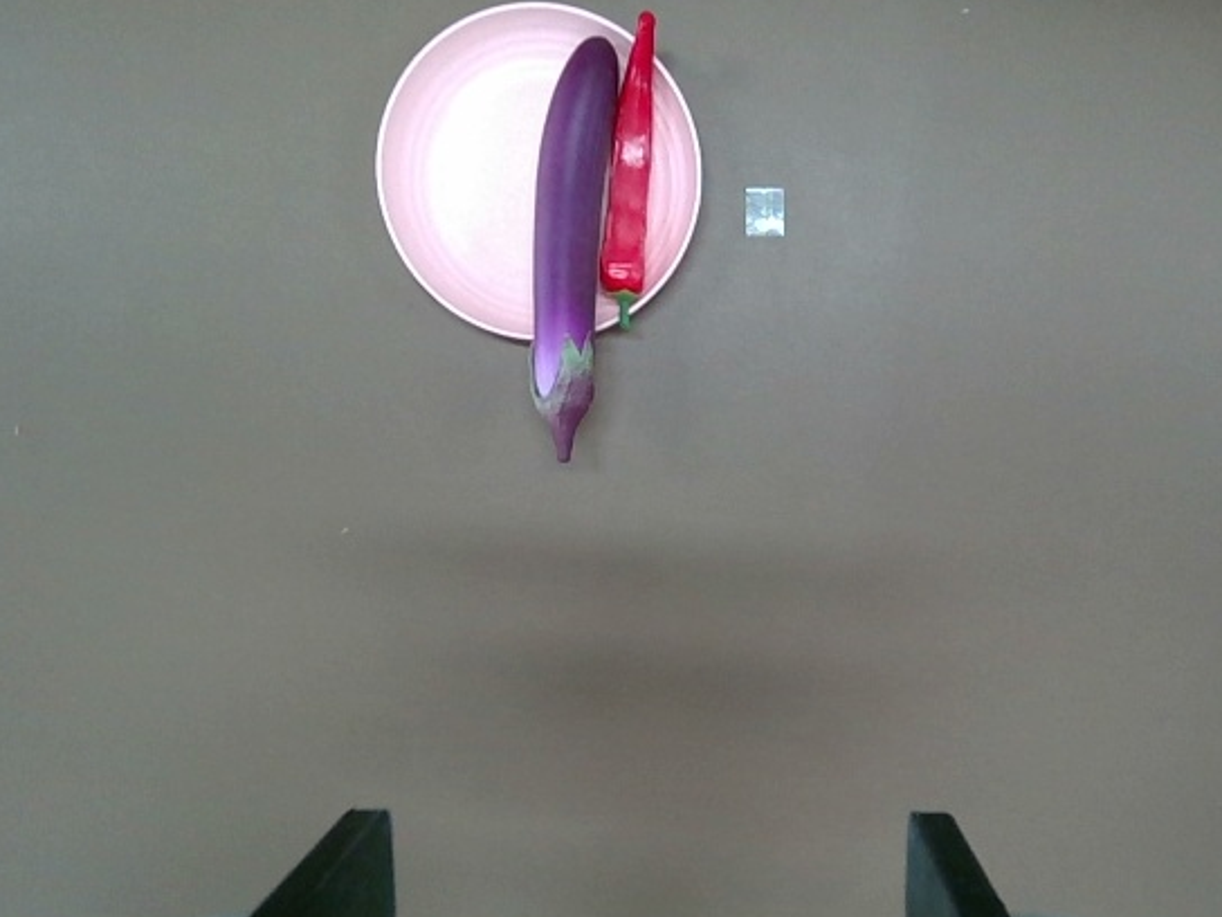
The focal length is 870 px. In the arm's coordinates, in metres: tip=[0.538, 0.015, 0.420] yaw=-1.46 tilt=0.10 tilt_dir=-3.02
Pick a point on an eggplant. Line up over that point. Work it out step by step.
Eggplant: at (578, 126)
Where the gripper would land: (691, 477)
Error right in the image ~ -0.061 m
Error up in the image ~ 0.210 m
Image right, in the arm's axes = (cos(yaw), sin(yaw)) = (cos(-1.46), sin(-1.46)) = (0.111, -0.994)
Image up, in the arm's axes = (-sin(yaw), cos(yaw)) = (0.994, 0.111)
Move = error right * image right + error up * image up = -0.061 * (0.111, -0.994) + 0.210 * (0.994, 0.111) = (0.202, 0.084) m
Target = tip + move = (0.538, 0.015) + (0.202, 0.084) = (0.740, 0.099) m
Distance to move = sqrt(0.202**2 + 0.084**2) = 0.219 m
Already lined up (within 0.02 m)? 0.219 >= 0.02, so no
